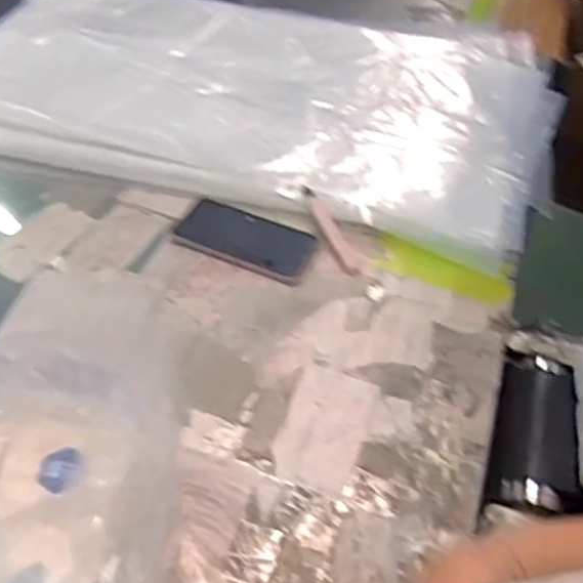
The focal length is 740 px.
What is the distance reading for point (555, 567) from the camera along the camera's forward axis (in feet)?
1.490

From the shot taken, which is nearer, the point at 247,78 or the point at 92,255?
the point at 92,255

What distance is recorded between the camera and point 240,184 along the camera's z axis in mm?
897

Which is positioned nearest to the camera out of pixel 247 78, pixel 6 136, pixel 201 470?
pixel 201 470

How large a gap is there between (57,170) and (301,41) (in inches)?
16.82

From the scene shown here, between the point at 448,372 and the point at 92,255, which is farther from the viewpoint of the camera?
the point at 92,255

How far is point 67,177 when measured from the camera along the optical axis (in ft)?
3.025

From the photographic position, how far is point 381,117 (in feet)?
3.307

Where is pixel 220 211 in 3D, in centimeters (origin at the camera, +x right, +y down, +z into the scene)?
(-8.5, -9.7, 88.5)

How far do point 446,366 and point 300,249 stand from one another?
8.18 inches

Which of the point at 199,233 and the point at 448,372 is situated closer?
the point at 448,372

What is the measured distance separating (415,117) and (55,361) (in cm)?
59.1

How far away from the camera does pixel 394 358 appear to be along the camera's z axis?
2.482 ft

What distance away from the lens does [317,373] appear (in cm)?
74.1

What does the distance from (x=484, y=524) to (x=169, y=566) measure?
26.1 cm

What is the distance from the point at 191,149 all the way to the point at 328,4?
0.490m

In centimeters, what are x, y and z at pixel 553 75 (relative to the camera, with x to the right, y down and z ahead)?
(39.5, -32.8, 113.1)

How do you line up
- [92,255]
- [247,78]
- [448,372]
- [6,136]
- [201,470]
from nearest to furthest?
[201,470] < [448,372] < [92,255] < [6,136] < [247,78]

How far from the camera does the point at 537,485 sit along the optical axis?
0.665 metres

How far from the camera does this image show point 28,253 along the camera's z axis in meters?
0.829

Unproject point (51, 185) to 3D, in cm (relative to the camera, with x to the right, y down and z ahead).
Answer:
(-30.3, -13.3, 91.4)

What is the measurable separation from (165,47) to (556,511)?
0.801 meters

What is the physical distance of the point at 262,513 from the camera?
0.646 m
